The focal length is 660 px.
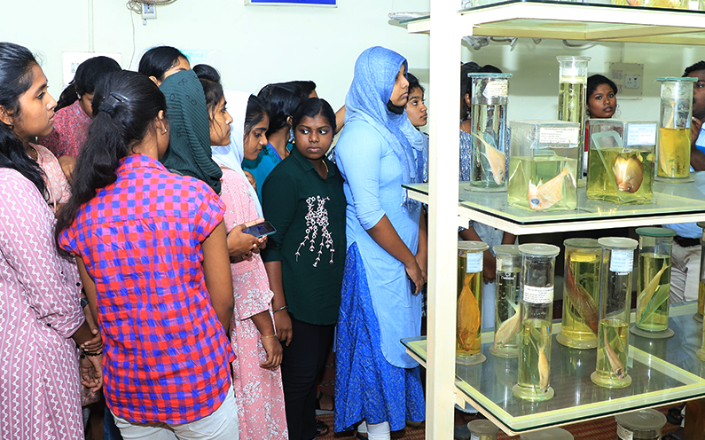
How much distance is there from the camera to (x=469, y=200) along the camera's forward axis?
146cm

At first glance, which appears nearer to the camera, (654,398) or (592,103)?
(654,398)

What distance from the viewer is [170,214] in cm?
144

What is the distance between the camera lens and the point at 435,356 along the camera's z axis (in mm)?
1478

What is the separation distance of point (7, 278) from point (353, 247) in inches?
46.4

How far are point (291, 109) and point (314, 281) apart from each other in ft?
2.98

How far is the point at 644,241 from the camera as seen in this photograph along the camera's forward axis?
178 centimetres

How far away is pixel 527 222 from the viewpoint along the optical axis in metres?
1.28

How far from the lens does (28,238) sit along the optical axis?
1536 millimetres

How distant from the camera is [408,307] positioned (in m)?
2.44

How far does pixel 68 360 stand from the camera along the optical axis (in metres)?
1.68

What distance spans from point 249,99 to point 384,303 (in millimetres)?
1031

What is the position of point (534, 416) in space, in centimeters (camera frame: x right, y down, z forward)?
(38, 41, 141)

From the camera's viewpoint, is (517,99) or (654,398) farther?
(517,99)

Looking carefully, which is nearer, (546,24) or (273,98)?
(546,24)

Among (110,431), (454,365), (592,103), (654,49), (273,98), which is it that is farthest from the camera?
(654,49)

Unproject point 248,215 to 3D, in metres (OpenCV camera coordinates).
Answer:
(-0.33, -0.02, 2.14)

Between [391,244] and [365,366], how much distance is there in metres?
0.47

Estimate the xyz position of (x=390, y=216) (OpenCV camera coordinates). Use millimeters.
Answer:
(140, -12, 2425)

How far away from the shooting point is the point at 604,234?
3371 millimetres

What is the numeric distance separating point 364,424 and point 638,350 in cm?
129

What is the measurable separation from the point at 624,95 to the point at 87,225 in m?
3.97

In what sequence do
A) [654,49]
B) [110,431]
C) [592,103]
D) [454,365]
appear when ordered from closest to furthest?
[454,365]
[110,431]
[592,103]
[654,49]
